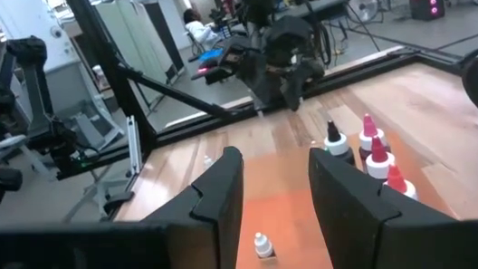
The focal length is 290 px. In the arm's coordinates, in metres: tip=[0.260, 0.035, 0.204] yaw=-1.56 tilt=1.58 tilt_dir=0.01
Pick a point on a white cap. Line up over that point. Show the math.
White cap: at (263, 247)
Spot straight below the gripper: below the image
Offset right in the image ≈ -0.049 m
Offset up in the image ≈ 0.151 m
Image right, in the arm's axes = (cos(yaw), sin(yaw)) = (cos(-1.56), sin(-1.56)) = (0.011, -1.000)
Image up, in the arm's axes = (-sin(yaw), cos(yaw)) = (1.000, 0.011)
Move = offset right × image right + offset up × image up = -0.049 × (0.011, -1.000) + 0.151 × (1.000, 0.011) = (0.150, 0.051) m
Target = tip + move = (0.260, 0.035) + (0.150, 0.051) = (0.410, 0.086) m
Distance to move = √(0.150² + 0.051²) = 0.158 m
Already lined up (within 0.02 m)? 0.158 ≥ 0.02, so no
